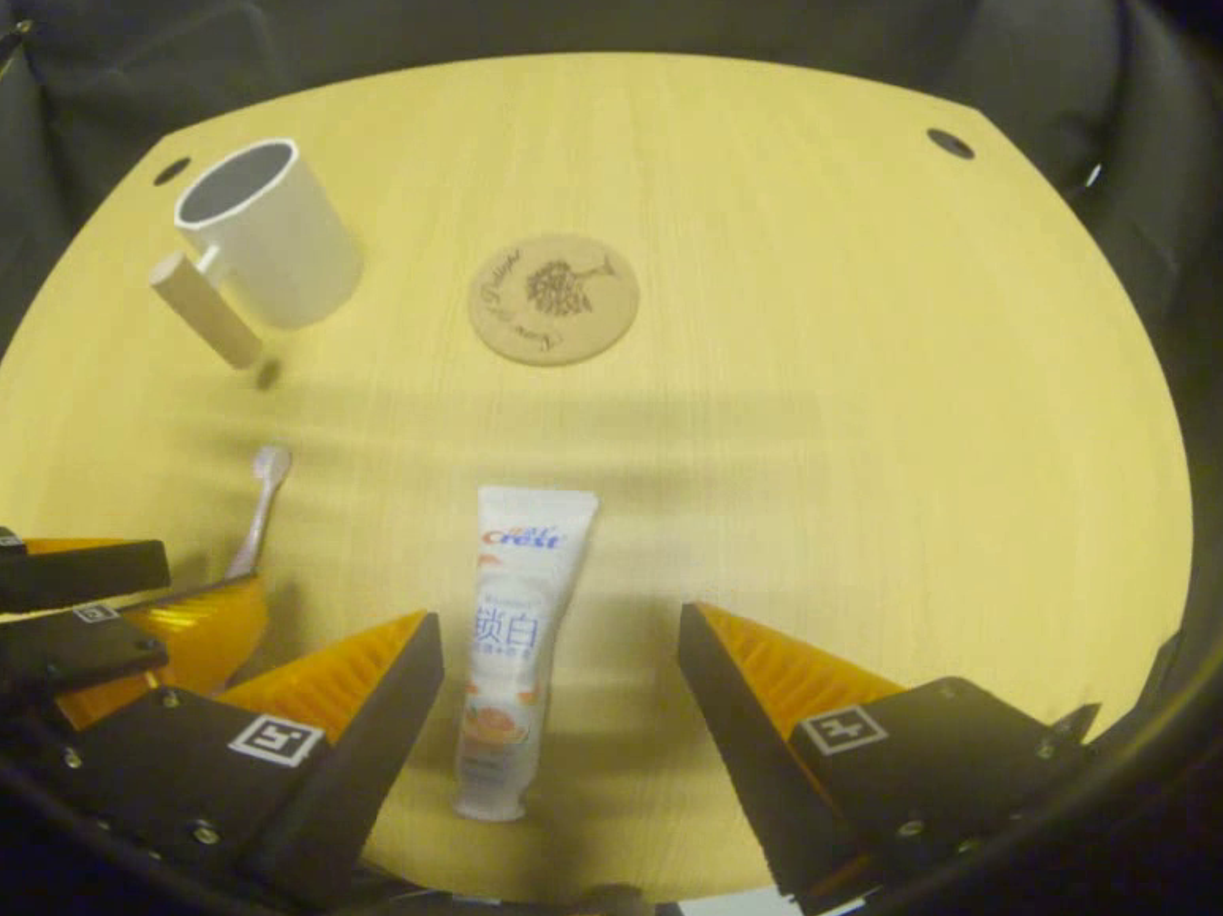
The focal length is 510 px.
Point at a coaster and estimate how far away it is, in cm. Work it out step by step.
Position in the image: (557, 283)
Opposite edges: (469, 299), (636, 299)
Apparent size = 636 - 469 = 167 px
True size ~ 9.3 cm
Depth = focal length * true size / apparent size = 510 * 9.3 / 167 = 28.4 cm
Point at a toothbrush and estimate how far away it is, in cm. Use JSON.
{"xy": [269, 465], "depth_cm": 23.4}
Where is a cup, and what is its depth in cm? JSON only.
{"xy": [261, 228], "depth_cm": 20.7}
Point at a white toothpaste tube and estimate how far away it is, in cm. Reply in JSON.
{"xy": [529, 521], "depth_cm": 20.4}
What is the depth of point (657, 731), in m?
0.166
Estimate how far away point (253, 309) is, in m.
0.262
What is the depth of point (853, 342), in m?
0.245
